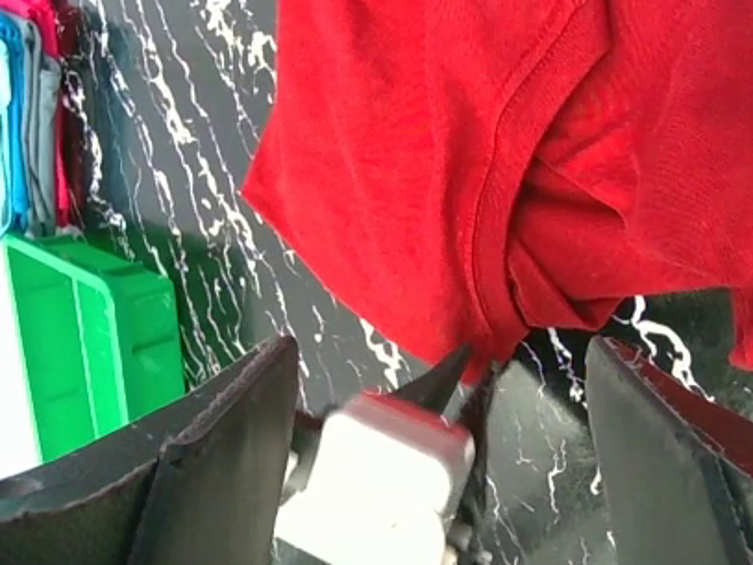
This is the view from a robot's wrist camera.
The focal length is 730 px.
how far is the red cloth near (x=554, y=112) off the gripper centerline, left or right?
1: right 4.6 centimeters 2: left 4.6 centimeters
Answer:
1
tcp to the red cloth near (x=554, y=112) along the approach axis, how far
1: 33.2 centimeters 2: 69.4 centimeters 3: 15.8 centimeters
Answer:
3
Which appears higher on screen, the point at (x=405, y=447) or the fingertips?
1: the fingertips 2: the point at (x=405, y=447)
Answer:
1
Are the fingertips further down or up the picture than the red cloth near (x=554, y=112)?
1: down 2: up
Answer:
1
